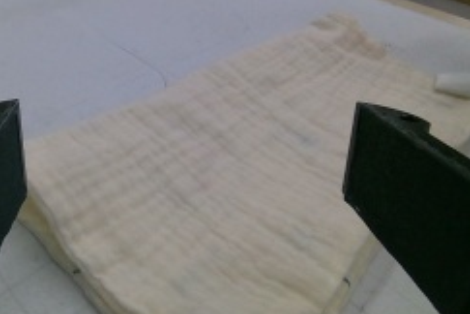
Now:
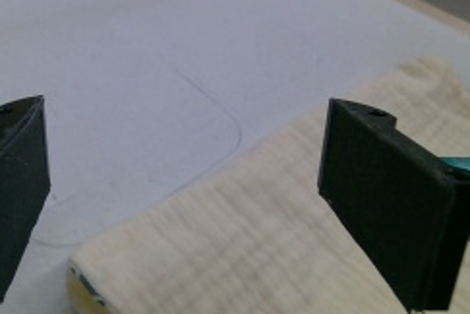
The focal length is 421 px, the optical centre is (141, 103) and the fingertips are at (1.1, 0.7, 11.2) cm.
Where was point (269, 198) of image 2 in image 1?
[177, 117]
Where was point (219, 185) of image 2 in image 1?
[132, 108]
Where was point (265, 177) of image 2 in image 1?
[175, 102]
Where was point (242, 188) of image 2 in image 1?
[153, 110]
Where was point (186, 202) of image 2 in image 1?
[102, 120]
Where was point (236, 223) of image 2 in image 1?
[144, 133]
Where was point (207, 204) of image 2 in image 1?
[120, 121]
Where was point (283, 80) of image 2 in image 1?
[209, 43]
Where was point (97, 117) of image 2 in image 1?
[39, 78]
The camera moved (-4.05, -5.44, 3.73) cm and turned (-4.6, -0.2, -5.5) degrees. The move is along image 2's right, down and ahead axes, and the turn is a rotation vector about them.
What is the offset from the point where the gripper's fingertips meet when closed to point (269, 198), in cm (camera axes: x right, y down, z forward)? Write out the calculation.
In image 1: (177, 117)
Lens distortion: small
Without the rotation = (177, 117) rotated by (4.6, 0.2, 5.5) degrees = (179, 87)
Shift in y = 87 - 198 = -111 px
Pixels from centre = 87 - 103 = -16 px
Depth = (focal length × move down - pixels from centre × move ahead) / shift = (421 × (-5.44) - (-16) × 3.73) / (-111) = (-2290.24 - (-59.68)) / (-111) = -2230.56 / (-111) = 20.1 cm
Right of the camera = (x - centre x) × depth / focal length = (269 - 141) × 20.1 / 421 = 6.1 cm
Down from the camera = (y - centre y) × depth / focal length = (198 - 103) × 20.1 / 421 = 4.5 cm
Offset = (right, down, depth) - fingertips = (6.1, 4.5, 20.1) - (1.1, 0.7, 11.2) = (5.0, 3.8, 8.9) cm
Between the fingers? no
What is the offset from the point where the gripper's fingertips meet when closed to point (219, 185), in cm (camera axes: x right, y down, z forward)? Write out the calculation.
In image 1: (132, 108)
Lens distortion: small
Without the rotation = (132, 108) rotated by (4.6, 0.2, 5.5) degrees = (135, 73)
Shift in y = 73 - 185 = -112 px
Pixels from centre = 73 - 103 = -30 px
Depth = (focal length × move down - pixels from centre × move ahead) / shift = (421 × (-5.44) - (-30) × 3.73) / (-112) = (-2290.24 - (-111.9)) / (-112) = -2178.34 / (-112) = 19.4 cm
Right of the camera = (x - centre x) × depth / focal length = (219 - 141) × 19.4 / 421 = 3.6 cm
Down from the camera = (y - centre y) × depth / focal length = (185 - 103) × 19.4 / 421 = 3.8 cm
Offset = (right, down, depth) - fingertips = (3.6, 3.8, 19.4) - (1.1, 0.7, 11.2) = (2.5, 3.1, 8.2) cm
Between the fingers? no
